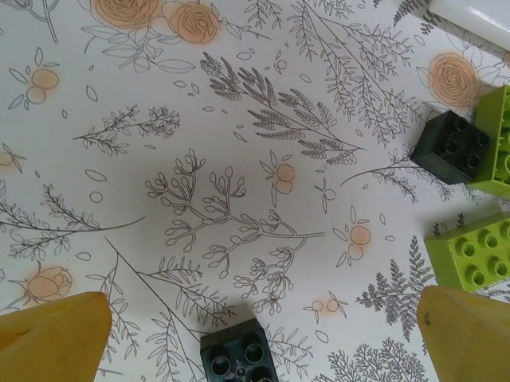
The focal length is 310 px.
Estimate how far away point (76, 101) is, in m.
0.166
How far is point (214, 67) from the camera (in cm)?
18.2
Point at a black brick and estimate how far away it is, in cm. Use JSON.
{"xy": [233, 354], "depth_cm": 14.4}
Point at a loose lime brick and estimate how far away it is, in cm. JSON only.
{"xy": [474, 259], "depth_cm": 17.3}
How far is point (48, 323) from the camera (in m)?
0.072
